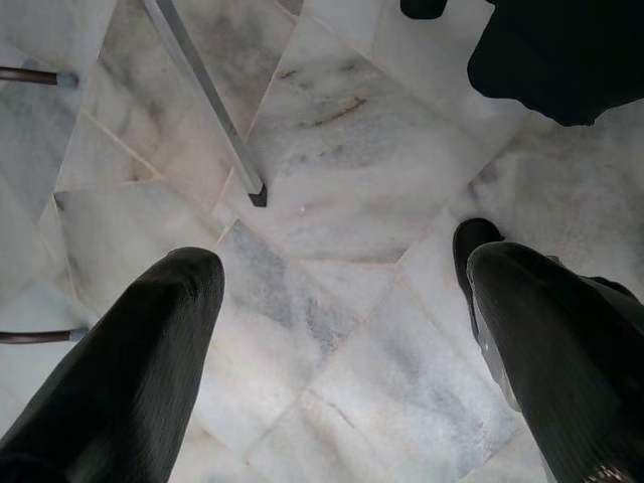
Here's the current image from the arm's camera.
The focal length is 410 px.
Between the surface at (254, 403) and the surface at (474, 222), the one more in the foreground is the surface at (474, 222).
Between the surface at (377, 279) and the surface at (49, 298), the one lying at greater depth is the surface at (49, 298).
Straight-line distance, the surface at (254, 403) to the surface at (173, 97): 53 cm.
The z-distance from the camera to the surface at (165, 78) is 66 cm.
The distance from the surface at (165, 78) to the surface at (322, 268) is 40 cm.
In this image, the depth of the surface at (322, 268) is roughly 64 cm.
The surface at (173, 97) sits 66 cm from the camera.
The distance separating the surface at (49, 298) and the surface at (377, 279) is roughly 64 cm.
